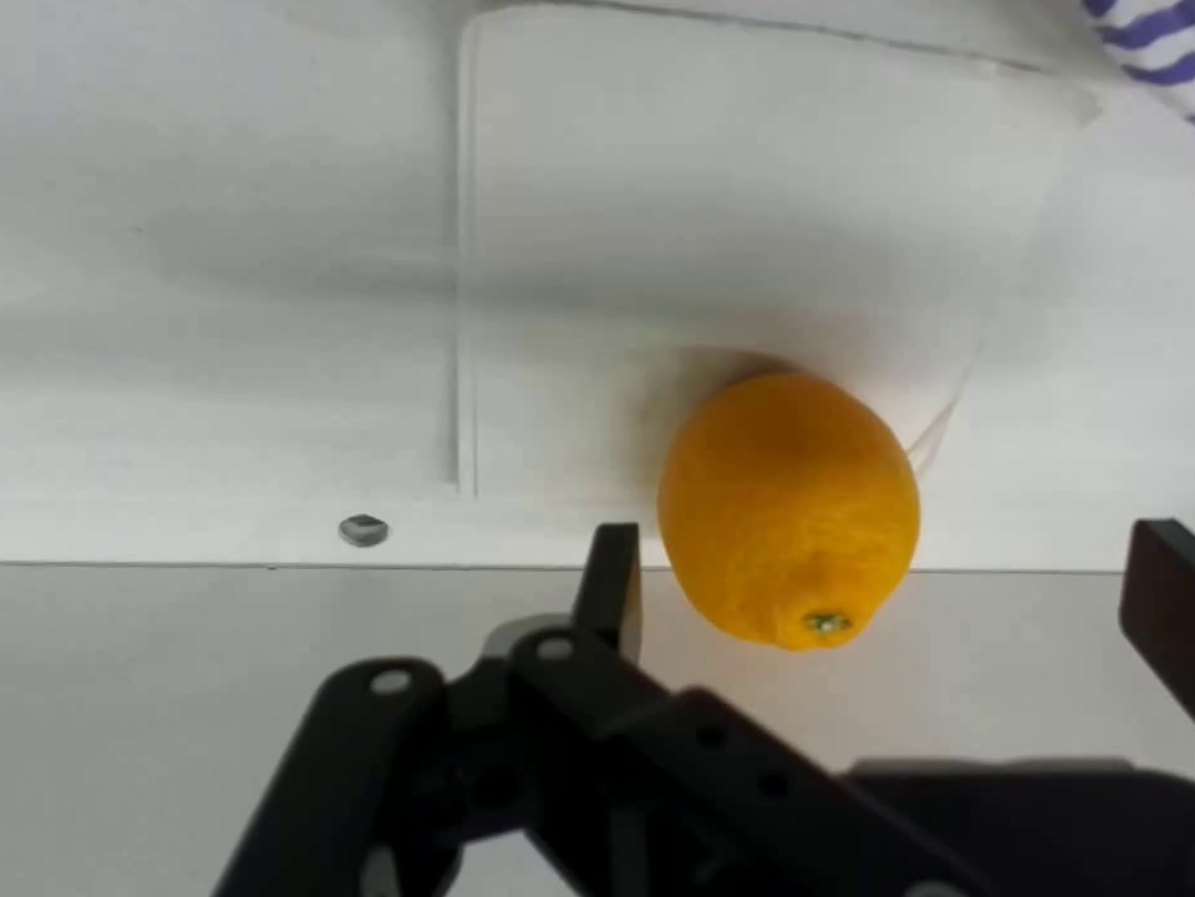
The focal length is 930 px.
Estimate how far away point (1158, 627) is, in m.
0.149
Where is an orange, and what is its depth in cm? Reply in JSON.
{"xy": [787, 501], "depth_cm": 19.0}
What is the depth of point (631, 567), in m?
0.141
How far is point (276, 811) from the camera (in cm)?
8.9
